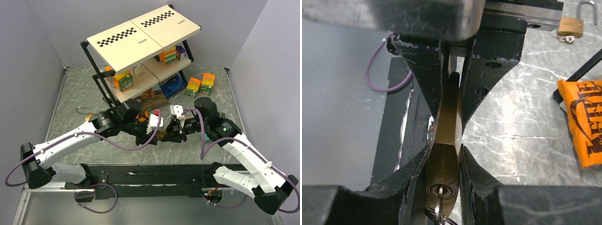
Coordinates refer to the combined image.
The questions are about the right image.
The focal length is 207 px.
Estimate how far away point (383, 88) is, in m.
0.49
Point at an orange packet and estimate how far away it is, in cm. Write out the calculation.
Pixel: (591, 120)
Endpoints: (586, 81), (588, 166)
Size in pixels = √((588 - 586)² + (166 - 81)²) = 85 px
Real size ≈ 15.8 cm
Depth = focal length × real size / size in pixels = 207 × 15.8 / 85 = 38.5 cm
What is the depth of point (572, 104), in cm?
37.7
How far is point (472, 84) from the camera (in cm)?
12.0
